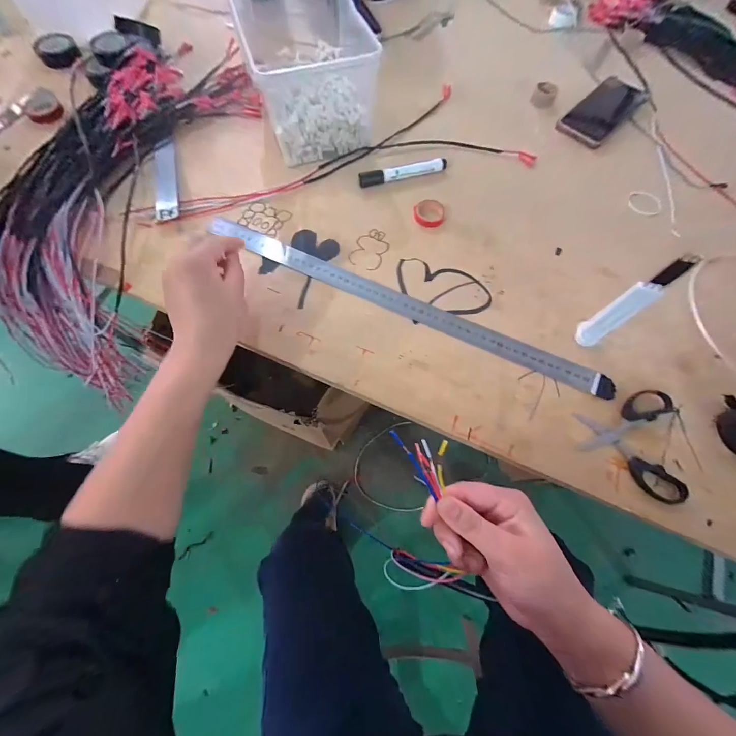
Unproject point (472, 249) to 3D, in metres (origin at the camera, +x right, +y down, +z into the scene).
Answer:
(0.137, -0.154, 0.428)

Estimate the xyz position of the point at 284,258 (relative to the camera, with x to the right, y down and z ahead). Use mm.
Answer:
(-106, -139, 417)

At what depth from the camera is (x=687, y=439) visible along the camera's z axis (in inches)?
13.47

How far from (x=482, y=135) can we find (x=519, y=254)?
0.802ft

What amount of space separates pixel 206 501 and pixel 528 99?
4.027 ft

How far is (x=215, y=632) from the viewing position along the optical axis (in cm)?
89.0

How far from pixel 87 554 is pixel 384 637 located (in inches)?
34.66

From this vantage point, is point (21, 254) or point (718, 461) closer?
point (718, 461)

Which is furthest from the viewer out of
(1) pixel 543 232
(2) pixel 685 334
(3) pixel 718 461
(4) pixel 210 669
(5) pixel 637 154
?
(4) pixel 210 669

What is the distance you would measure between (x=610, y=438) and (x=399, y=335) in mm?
246

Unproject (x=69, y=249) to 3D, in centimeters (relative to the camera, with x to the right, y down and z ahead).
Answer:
(-36.2, -14.3, 39.8)

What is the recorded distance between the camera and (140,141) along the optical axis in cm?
46.4

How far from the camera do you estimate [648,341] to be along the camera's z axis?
14.81 inches

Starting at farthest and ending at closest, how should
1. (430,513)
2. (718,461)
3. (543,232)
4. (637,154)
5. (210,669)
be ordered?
(210,669) → (637,154) → (543,232) → (718,461) → (430,513)

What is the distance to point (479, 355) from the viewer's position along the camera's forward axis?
0.373 metres

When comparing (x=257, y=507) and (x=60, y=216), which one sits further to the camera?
(x=257, y=507)

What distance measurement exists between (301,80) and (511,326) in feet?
1.403

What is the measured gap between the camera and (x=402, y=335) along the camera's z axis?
383 millimetres

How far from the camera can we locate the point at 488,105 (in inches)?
20.97

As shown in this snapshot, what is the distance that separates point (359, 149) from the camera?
48.5 centimetres

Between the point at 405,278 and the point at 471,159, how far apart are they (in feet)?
0.760

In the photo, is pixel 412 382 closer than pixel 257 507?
Yes

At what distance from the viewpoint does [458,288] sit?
16.02 inches
